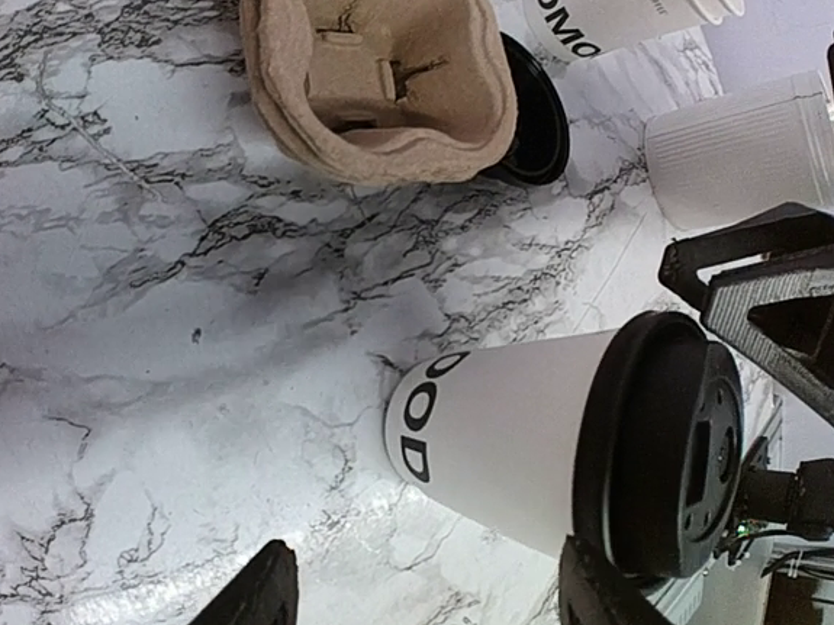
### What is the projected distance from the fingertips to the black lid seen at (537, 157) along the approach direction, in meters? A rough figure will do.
Approx. 0.20 m

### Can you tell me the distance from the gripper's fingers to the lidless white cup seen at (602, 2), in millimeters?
Approx. 290 mm

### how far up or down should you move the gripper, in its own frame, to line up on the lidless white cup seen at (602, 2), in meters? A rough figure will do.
0.15 m up

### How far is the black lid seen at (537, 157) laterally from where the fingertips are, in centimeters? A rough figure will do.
6 cm to the right

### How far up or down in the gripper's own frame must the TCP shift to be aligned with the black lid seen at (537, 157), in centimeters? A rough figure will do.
6 cm up

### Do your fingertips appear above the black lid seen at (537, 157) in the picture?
No

